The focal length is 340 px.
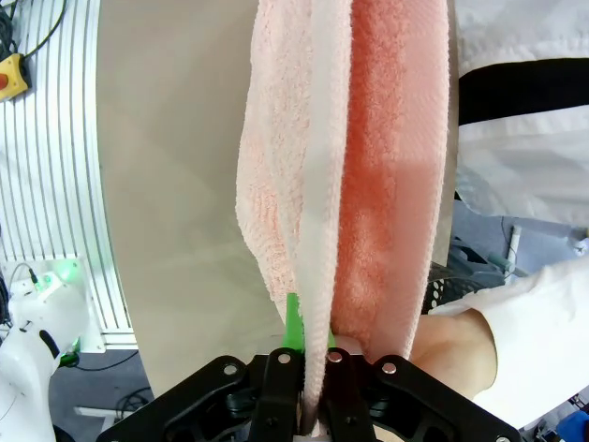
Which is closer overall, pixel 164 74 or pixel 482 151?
pixel 164 74

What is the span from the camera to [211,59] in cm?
44.5

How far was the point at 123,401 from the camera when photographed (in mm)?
1640

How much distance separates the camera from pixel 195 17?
422 millimetres

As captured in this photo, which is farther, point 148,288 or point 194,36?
point 148,288

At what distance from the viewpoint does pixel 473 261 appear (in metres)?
1.423

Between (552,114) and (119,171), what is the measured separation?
0.634 m

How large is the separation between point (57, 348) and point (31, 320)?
73mm

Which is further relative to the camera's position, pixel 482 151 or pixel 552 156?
pixel 482 151

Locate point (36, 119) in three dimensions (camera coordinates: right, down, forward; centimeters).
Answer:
(-52.6, -21.1, 52.5)

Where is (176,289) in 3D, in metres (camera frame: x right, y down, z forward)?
(-0.196, 0.113, 0.529)

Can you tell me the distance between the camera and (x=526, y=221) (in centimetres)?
172.8

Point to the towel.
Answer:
[388, 166]

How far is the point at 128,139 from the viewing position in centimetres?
45.4

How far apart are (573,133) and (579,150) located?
2.3cm

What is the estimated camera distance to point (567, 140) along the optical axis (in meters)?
0.335

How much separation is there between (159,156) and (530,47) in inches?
23.69

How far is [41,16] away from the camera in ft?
1.519
